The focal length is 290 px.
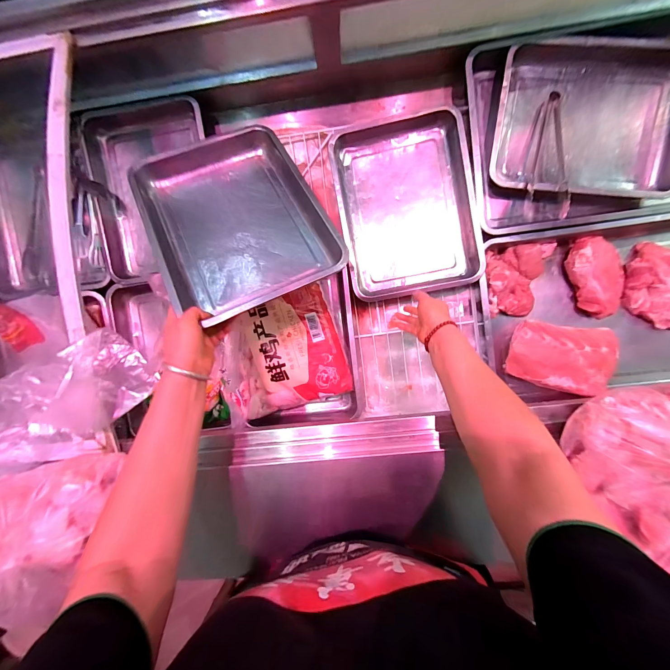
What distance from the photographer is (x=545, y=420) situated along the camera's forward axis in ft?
1.46

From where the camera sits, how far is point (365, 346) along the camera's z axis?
70.4 cm

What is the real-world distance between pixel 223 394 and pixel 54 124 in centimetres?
54.2

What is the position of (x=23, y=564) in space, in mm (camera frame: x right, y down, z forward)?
(-389, 287, 359)

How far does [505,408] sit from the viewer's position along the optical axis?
1.114 feet

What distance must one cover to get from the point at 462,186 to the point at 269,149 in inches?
16.57

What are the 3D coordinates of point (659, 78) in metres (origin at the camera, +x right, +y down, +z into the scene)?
(0.660, -0.521, 0.585)

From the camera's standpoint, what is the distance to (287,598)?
0.22 m

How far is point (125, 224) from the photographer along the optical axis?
0.71 meters

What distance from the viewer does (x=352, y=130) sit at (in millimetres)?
646

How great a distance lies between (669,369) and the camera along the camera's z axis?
0.64 metres

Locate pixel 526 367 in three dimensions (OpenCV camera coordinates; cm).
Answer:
(42.6, 7.2, 64.2)

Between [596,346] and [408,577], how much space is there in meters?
0.66

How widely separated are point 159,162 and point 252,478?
61.9 centimetres

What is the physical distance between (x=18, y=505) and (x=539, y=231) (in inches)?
38.95

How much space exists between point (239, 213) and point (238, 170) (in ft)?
0.35

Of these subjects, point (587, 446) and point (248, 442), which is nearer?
point (587, 446)

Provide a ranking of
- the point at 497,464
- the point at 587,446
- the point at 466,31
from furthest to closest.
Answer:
the point at 466,31 > the point at 587,446 > the point at 497,464

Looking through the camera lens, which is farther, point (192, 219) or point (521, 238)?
point (521, 238)

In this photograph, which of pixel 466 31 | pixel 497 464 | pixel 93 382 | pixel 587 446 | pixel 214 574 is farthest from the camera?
pixel 466 31

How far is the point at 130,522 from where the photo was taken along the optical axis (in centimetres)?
30.2

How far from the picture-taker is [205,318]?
44.1cm

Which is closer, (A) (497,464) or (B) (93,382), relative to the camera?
(A) (497,464)
